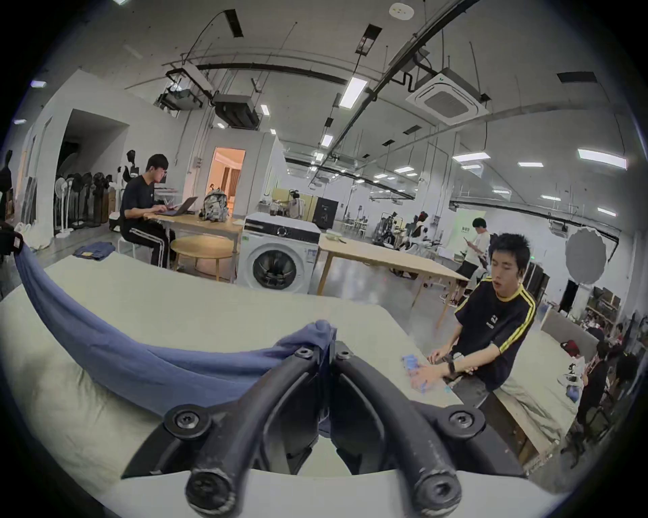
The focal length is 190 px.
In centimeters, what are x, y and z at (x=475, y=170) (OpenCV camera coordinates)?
(663.4, -390.7, 608.7)

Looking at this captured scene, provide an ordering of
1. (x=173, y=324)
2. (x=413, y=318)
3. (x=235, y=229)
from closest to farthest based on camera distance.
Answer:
(x=173, y=324) < (x=235, y=229) < (x=413, y=318)

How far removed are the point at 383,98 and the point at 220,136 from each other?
5471 mm

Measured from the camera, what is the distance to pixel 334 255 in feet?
4.91

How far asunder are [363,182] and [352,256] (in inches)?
292.42

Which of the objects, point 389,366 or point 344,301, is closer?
point 389,366

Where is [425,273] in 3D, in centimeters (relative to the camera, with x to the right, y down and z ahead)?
(96.3, 13.8, 166.6)

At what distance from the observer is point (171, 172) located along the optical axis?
13.983ft

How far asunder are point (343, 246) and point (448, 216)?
20.064 ft

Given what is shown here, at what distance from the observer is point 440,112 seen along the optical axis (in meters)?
2.23

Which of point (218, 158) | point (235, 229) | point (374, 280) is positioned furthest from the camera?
point (218, 158)

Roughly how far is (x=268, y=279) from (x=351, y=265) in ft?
9.72

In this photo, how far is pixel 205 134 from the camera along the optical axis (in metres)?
4.51

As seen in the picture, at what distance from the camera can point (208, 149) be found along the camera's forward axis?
16.221 feet

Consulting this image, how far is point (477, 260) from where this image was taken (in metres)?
2.56

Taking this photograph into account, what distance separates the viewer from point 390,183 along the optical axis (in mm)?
8040

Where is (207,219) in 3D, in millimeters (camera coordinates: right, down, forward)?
(-1011, -347, 1452)

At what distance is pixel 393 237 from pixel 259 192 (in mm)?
4903

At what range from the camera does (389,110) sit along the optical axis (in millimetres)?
5242

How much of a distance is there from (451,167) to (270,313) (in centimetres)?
752.6

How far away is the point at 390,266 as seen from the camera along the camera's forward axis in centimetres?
159.0

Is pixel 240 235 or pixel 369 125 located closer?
pixel 240 235

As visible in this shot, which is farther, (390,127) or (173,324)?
(390,127)
